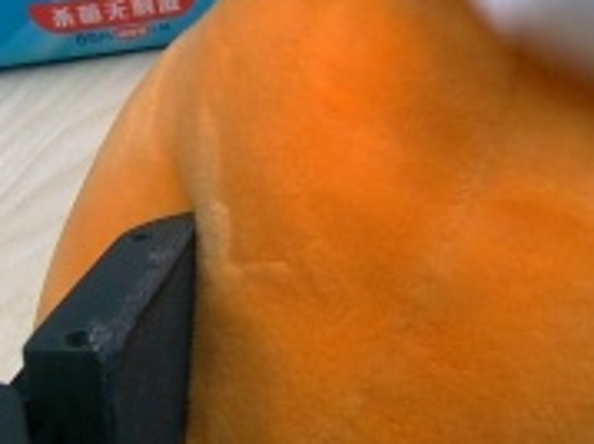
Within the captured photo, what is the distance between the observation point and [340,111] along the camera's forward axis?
80 millimetres

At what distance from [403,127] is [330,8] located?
0.017 m

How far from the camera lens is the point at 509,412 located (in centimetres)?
7.2

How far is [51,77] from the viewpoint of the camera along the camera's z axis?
29.1cm

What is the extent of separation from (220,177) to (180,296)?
0.048 feet

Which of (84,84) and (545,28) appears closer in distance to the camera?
(545,28)

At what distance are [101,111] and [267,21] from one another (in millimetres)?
199

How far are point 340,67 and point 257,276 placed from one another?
0.083 feet

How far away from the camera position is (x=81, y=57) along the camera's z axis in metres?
0.298

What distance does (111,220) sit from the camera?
98 millimetres

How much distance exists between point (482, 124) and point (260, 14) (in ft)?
0.100

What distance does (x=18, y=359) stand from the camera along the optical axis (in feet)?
0.655

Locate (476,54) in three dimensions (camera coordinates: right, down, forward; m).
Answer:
(0.020, -0.019, 0.080)

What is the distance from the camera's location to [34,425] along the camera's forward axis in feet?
0.216

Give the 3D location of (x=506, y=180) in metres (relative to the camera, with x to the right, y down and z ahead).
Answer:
(0.023, -0.005, 0.077)

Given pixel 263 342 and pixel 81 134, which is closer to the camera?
pixel 263 342

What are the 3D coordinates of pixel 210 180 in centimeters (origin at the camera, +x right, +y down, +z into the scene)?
(-1.0, -0.5, 8.6)

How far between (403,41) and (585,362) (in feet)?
0.133

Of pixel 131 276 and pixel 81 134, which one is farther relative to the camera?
pixel 81 134

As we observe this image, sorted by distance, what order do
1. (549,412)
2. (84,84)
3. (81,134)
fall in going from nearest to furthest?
(549,412) → (81,134) → (84,84)

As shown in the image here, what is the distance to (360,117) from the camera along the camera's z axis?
80mm

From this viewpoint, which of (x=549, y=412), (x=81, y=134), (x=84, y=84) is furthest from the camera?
(x=84, y=84)

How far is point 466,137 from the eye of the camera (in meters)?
0.078
